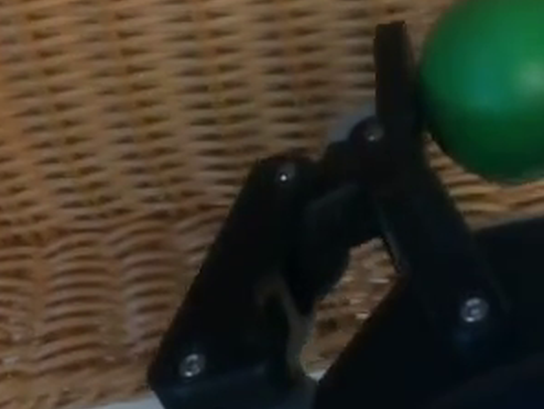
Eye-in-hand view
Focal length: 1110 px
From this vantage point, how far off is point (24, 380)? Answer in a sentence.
The z-distance from the camera to point (24, 380) is 32.4 cm.
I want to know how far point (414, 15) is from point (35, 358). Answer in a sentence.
The Euclidean distance from point (414, 15) to point (35, 358) measures 14.7 cm.
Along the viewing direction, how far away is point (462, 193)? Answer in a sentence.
The estimated depth of point (462, 193) from the camera is 34.0 cm.
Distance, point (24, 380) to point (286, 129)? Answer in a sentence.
The estimated distance from point (286, 129) to point (24, 380) is 10.4 cm.
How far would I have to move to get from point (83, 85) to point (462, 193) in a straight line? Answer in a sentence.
The straight-line distance between point (83, 85) and point (462, 193) is 11.8 cm.
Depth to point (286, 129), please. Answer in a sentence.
Point (286, 129) lies at roughly 33.5 cm from the camera.
